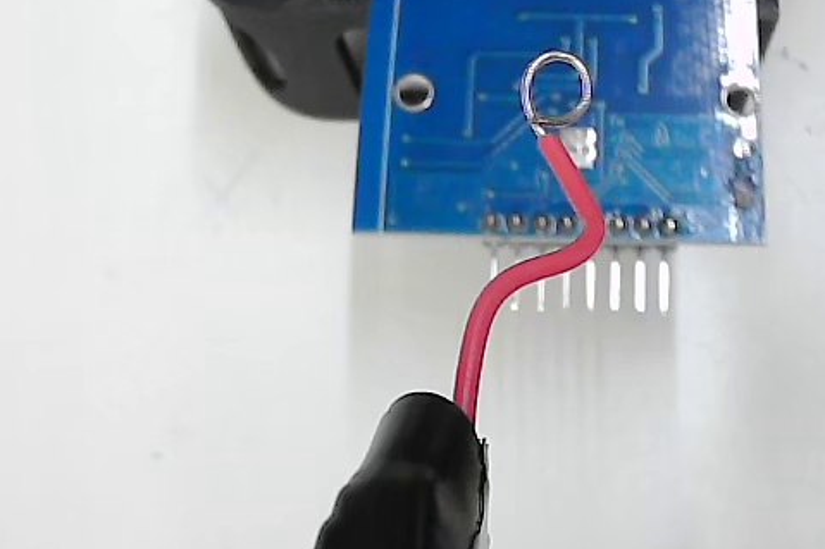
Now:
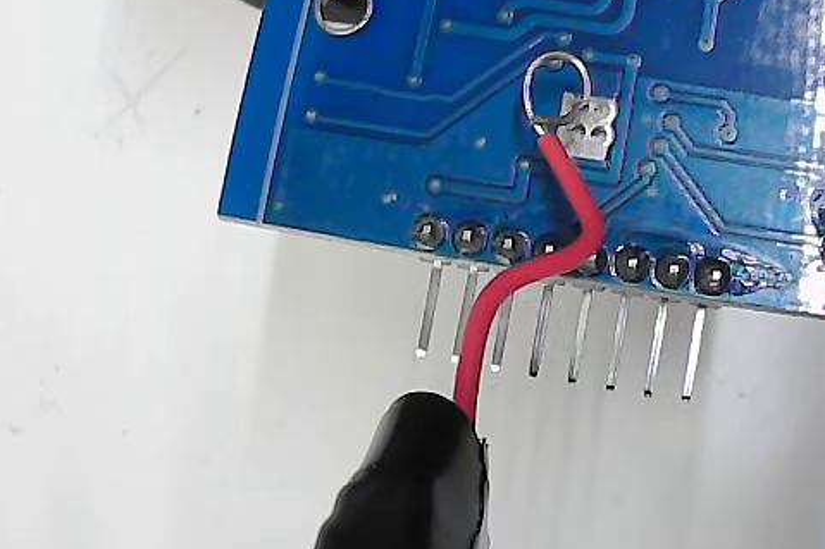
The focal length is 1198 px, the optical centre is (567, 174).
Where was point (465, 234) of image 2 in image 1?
[515, 221]
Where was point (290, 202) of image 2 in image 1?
[399, 217]
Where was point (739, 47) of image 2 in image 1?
[663, 87]
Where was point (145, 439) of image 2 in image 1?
[266, 442]
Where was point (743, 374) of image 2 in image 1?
[697, 329]
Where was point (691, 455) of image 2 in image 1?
[669, 391]
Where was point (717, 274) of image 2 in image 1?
[672, 224]
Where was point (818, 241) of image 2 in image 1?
[730, 198]
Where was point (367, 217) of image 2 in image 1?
[451, 219]
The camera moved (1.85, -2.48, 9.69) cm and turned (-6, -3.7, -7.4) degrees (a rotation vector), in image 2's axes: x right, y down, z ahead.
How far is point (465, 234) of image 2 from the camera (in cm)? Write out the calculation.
In image 1: (515, 221)
Lens distortion: small
Without the rotation = (515, 221) rotated by (6, 3.7, 7.4) degrees = (595, 94)
Parallax in y = 94 - 234 = -140 px
Pixels from centre = 94 - 174 = -80 px
Depth = (focal length * move down - pixels from centre * move ahead) / parallax = (1198 * (-2.48) - (-80) * 9.69) / (-140) = (-2971.04 - (-775.2)) / (-140) = -2195.84 / (-140) = 15.7 cm
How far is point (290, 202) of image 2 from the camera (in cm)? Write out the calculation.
In image 1: (399, 217)
Lens distortion: small
Without the rotation = (399, 217) rotated by (6, 3.7, 7.4) degrees = (481, 75)
Parallax in x = 481 - 290 = 191 px
Pixels from centre = 481 - 567 = -86 px
Depth = (focal length * move right - pixels from centre * move ahead) / parallax = (1198 * 1.85 - (-86) * 9.69) / 191 = (2216.3 - (-833.34)) / 191 = 3049.64 / 191 = 16.0 cm
